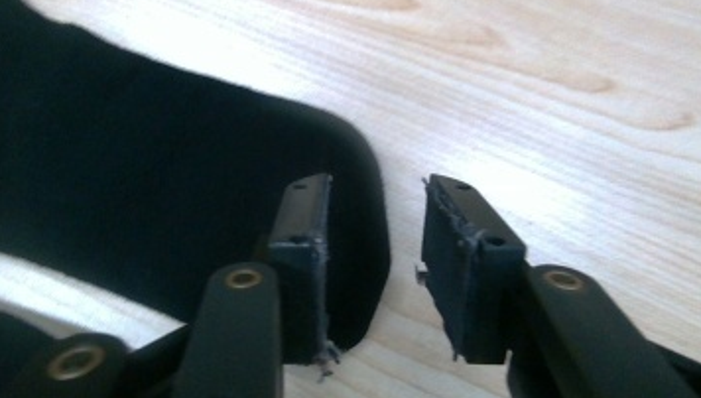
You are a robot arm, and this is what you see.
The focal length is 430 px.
Tell me the distance from the camera to point (572, 152). 164 mm
Is point (99, 176) nearer to the camera than point (668, 62), or the other way round? point (99, 176)
How far do you reckon point (119, 274) is from point (668, 62)? 225 mm
camera to point (119, 274) longer than camera to point (613, 127)? no
